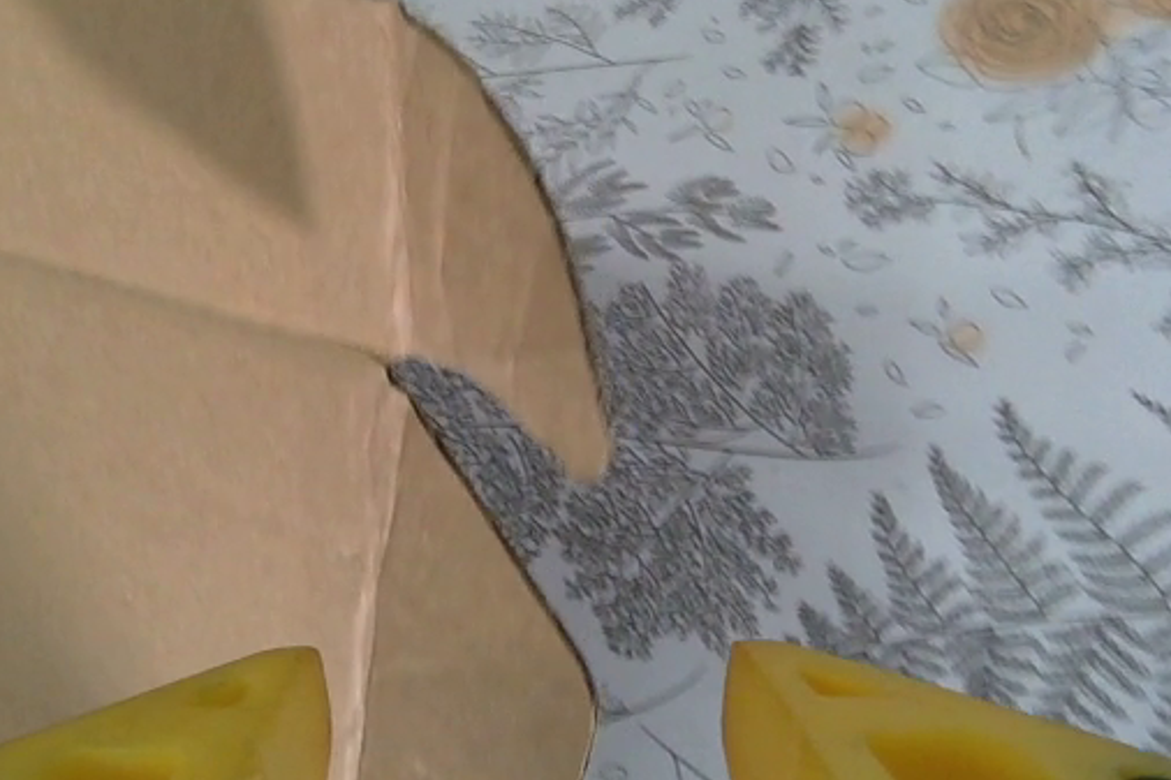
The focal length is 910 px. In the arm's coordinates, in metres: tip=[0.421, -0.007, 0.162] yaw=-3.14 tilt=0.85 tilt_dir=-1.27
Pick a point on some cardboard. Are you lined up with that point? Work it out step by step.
Cardboard: at (116, 230)
Where the gripper would land if it went straight down: (713, 683)
Offset right in the picture ~ -0.064 m
Offset up in the picture ~ 0.065 m
Picture right, in the arm's axes = (cos(yaw), sin(yaw)) = (cos(-3.14), sin(-3.14)) = (-1.000, -0.002)
Picture up, in the arm's axes = (-sin(yaw), cos(yaw)) = (0.002, -1.000)
Move = offset right * picture right + offset up * picture up = -0.064 * (-1.000, -0.002) + 0.065 * (0.002, -1.000) = (0.064, -0.065) m
New position = tip + move = (0.421, -0.007) + (0.064, -0.065) = (0.485, -0.072) m
Length of the move = sqrt(0.064**2 + (-0.065)**2) = 0.091 m
Lined up (within 0.02 m)? 0.091 >= 0.02, so no
